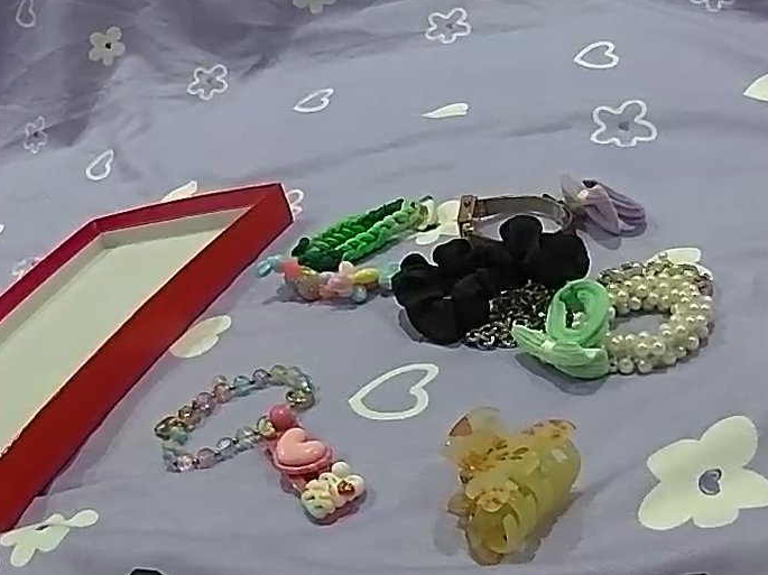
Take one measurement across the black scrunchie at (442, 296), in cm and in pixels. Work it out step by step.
Actual size: about 7.9 cm
Edges: (404, 313), (564, 229)
Size in the image = sqrt((564 - 404)^2 + (313 - 229)^2) = 181 px
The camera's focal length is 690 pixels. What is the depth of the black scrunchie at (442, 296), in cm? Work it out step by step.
Depth = focal length * actual size / size in the image = 690 * 7.9 / 181 = 30.1 cm
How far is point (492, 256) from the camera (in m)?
0.29
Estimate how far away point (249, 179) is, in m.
0.52
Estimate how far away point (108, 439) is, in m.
0.31
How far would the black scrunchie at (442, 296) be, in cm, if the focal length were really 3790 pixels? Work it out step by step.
Depth = focal length * actual size / size in the image = 3790 * 7.9 / 181 = 165.4 cm
